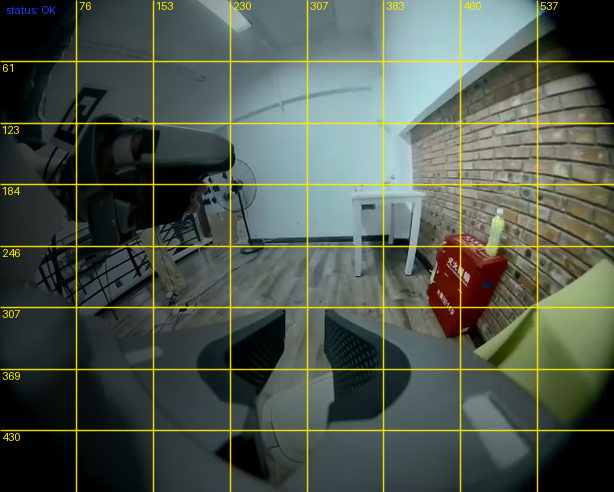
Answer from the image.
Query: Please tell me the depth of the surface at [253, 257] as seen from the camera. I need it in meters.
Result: 2.04
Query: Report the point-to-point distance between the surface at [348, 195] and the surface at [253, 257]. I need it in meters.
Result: 1.58
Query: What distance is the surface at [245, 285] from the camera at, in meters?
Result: 1.40
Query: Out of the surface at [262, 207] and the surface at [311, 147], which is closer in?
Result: surface at [311, 147]
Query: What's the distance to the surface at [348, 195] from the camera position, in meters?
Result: 1.83
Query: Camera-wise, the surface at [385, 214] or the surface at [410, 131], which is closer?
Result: surface at [410, 131]
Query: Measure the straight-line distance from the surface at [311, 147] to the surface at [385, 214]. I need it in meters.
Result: 1.33
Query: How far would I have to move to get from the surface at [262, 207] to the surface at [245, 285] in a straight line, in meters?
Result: 1.33
